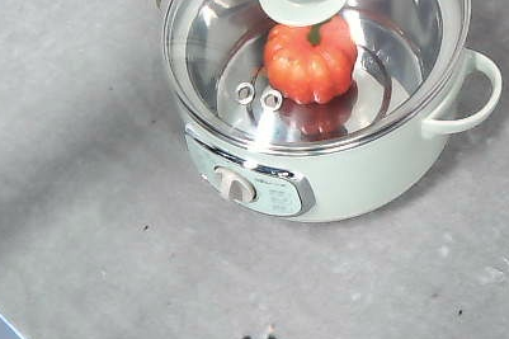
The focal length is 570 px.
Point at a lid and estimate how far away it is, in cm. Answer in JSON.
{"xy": [307, 15], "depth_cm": 42.3}
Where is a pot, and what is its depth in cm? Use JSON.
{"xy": [350, 187], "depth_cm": 45.0}
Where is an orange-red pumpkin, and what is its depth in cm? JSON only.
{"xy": [310, 61], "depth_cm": 47.3}
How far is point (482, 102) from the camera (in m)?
0.55
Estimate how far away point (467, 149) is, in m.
0.54
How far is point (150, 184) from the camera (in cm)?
57.9
